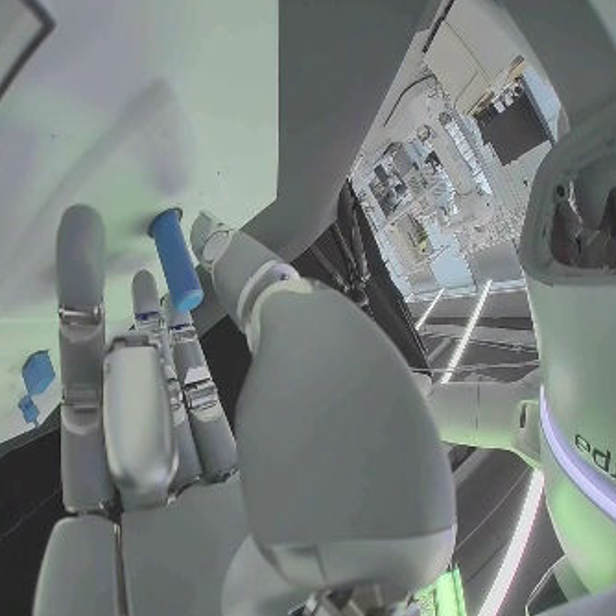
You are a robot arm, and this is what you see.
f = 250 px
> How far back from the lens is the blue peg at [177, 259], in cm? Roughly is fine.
11
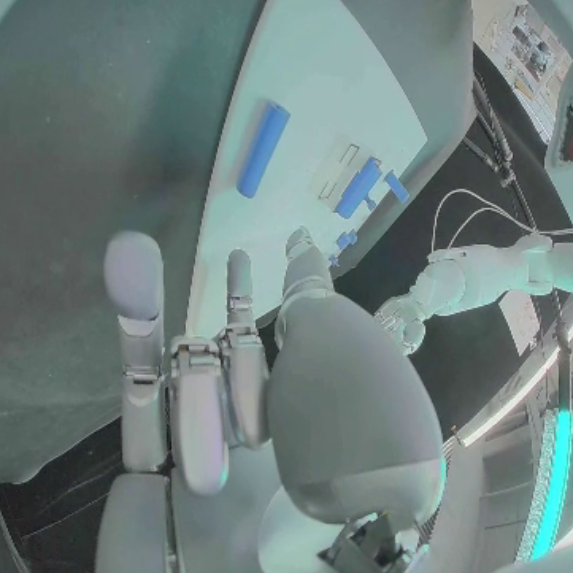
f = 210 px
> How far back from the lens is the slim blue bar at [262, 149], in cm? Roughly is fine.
12
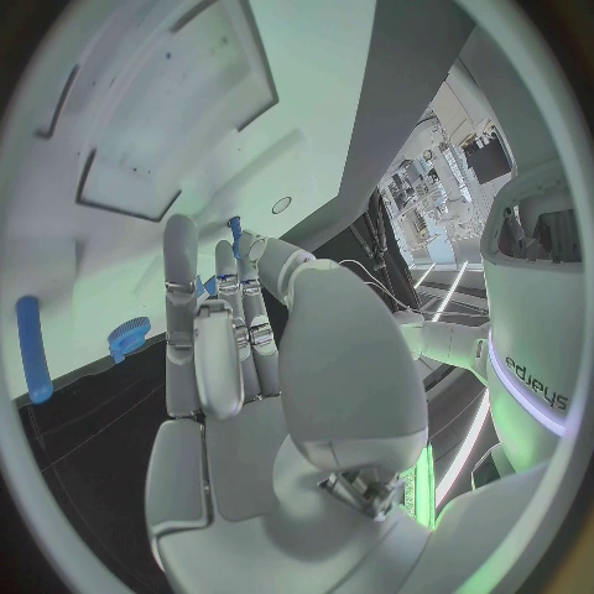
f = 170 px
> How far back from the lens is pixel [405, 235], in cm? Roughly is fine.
277
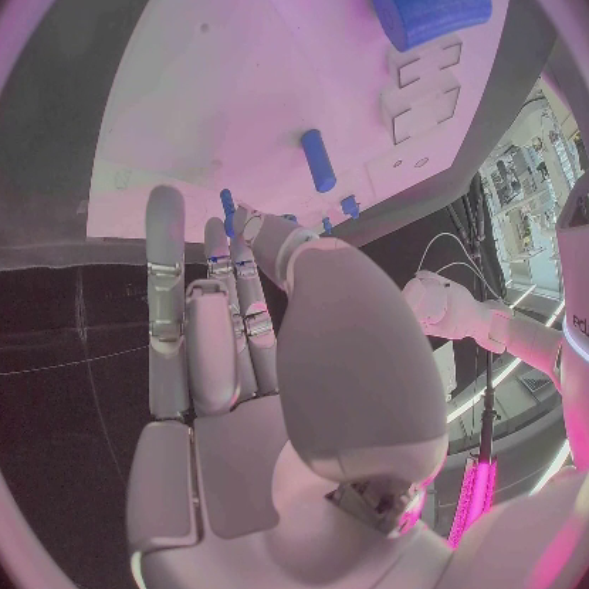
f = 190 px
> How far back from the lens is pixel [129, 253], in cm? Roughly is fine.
21
